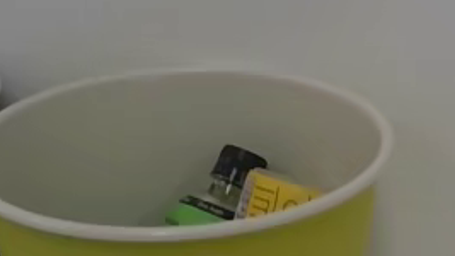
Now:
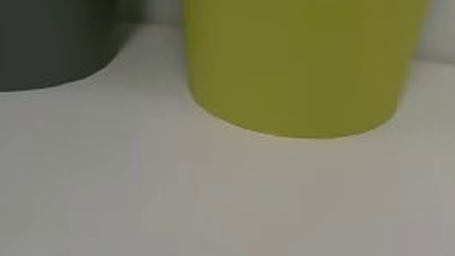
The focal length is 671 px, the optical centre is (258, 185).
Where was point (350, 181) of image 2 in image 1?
out of view
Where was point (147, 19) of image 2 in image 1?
out of view
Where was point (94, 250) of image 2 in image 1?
out of view
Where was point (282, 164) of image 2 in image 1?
out of view
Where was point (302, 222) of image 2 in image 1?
out of view
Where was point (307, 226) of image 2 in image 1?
out of view
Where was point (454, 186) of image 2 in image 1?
out of view
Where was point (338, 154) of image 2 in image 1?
out of view
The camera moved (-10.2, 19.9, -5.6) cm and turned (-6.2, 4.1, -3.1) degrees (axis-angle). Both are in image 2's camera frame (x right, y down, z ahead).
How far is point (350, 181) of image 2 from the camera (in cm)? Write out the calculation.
Match in image 1: out of view, so can't triangulate
Depth: about 40.1 cm
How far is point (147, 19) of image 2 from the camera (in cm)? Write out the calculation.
Match in image 1: out of view, so can't triangulate
Depth: about 59.9 cm
